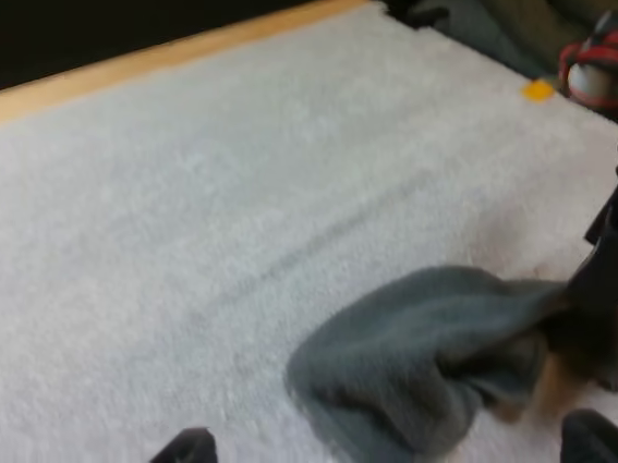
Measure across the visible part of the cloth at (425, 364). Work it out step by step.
Real span ≈ 18.1 cm
Endpoints: (304, 410), (571, 310)
Span in the image = √((571 - 304)² + (410 - 310)²) = 285 px
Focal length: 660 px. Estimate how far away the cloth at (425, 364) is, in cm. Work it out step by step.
Depth = focal length × real span / span in the image = 660 × 18.1 / 285 = 41.9 cm
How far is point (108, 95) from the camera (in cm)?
59.5
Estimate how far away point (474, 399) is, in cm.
39.5
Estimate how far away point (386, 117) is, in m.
0.613
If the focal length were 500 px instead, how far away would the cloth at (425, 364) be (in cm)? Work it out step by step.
Depth = focal length × real span / span in the image = 500 × 18.1 / 285 = 31.8 cm
